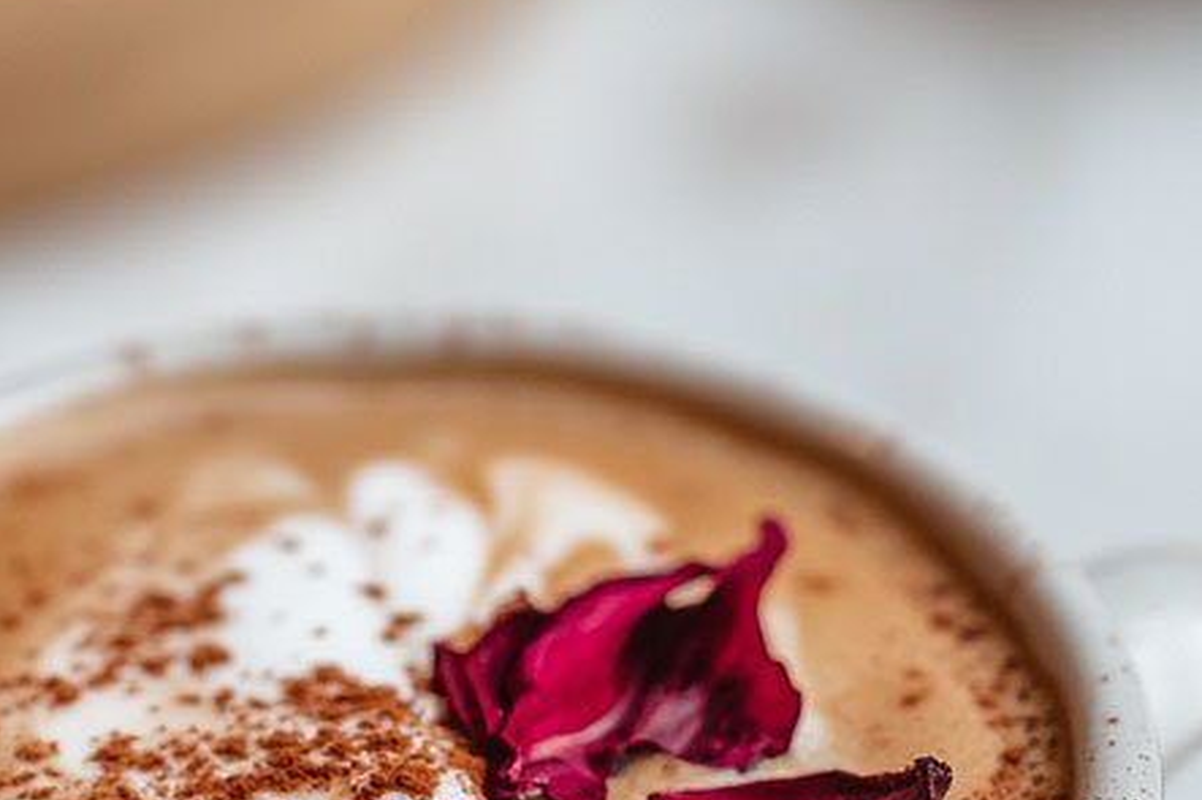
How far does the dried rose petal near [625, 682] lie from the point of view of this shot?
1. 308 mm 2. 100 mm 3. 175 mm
1
